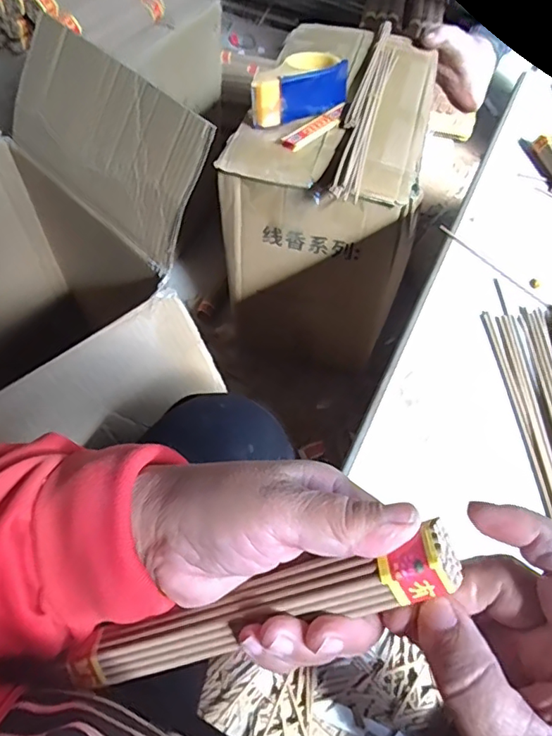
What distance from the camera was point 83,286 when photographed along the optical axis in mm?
888

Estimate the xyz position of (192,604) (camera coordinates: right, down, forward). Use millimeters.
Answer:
(-35, 98, 223)

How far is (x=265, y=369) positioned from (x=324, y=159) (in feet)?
1.296

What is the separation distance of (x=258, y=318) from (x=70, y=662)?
72.1 centimetres

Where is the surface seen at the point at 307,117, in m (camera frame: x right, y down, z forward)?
(0.044, -0.348, 0.746)

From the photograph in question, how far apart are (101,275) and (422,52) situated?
0.646m

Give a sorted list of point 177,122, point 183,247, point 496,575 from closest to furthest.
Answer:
point 496,575
point 177,122
point 183,247

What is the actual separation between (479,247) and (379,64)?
411 mm

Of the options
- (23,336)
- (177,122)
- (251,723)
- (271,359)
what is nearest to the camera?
(177,122)

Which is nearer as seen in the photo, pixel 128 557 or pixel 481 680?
pixel 481 680

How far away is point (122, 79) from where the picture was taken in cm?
55.4

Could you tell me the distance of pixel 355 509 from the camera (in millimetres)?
197

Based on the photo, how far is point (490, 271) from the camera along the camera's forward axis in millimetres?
573

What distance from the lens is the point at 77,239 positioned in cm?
83.3

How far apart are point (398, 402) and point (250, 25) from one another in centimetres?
164.9

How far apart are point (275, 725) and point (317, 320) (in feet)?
1.926

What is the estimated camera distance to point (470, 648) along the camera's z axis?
179 mm

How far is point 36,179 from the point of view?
74.2 cm

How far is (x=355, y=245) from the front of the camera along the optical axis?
0.773 meters

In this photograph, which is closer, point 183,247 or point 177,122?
point 177,122

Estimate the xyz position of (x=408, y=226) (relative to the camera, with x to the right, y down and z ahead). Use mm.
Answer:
(182, -194, 740)

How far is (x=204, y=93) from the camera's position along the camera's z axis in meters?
0.970

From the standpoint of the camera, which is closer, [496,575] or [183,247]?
[496,575]
